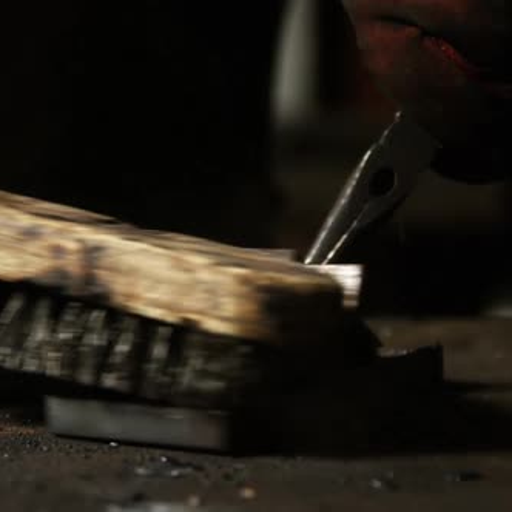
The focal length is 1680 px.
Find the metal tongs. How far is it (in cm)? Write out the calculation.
Position in the image: (375, 187)
Opposite edges: (312, 264), (423, 128)
Size in the image = sqrt((423 - 312)^2 + (264 - 128)^2) = 176 px
True size ≈ 7.2 cm
Depth = focal length * true size / size in the image = 1680 * 7.2 / 176 = 68.7 cm
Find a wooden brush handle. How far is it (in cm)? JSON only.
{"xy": [73, 252], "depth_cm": 58.5}
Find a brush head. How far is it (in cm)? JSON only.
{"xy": [87, 341], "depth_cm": 58.9}
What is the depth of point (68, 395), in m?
0.607
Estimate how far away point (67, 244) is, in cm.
58.7
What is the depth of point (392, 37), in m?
0.660
